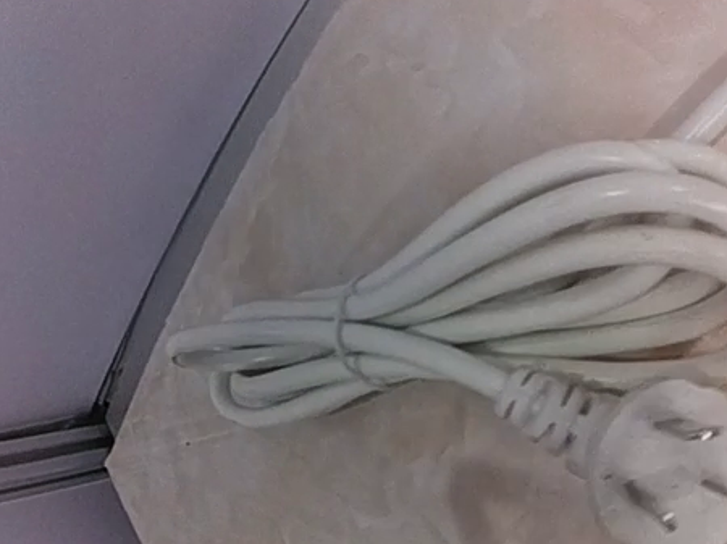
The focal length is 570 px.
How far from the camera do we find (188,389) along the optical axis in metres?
0.246

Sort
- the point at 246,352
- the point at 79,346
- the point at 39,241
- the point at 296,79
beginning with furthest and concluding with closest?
the point at 79,346, the point at 39,241, the point at 296,79, the point at 246,352

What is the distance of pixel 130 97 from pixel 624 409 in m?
0.204

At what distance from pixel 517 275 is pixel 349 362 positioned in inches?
2.15

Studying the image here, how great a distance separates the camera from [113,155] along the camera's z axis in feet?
0.741

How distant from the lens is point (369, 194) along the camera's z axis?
17.6 centimetres

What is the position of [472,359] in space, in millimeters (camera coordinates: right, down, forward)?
(26, 20, 132)

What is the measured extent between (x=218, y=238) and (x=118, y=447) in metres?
0.162

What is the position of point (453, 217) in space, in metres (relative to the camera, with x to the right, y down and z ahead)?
(0.020, -0.012, 0.125)

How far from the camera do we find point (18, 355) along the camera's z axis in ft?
0.908

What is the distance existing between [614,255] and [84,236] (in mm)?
232

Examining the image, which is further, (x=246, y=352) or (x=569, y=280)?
(x=246, y=352)

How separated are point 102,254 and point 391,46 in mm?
176

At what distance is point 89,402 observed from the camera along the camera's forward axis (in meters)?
0.354

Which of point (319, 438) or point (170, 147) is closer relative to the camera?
point (319, 438)

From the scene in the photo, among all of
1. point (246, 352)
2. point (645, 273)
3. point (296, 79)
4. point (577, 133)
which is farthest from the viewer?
point (296, 79)

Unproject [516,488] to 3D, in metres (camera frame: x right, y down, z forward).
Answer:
(0.041, 0.058, 0.142)

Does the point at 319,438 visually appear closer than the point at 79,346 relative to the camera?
Yes

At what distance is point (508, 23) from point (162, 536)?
11.44 inches

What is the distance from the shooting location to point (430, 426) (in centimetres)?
16.0

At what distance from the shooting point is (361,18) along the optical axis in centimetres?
17.8

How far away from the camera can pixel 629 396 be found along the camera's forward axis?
10.8cm

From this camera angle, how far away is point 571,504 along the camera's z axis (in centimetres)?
13.1
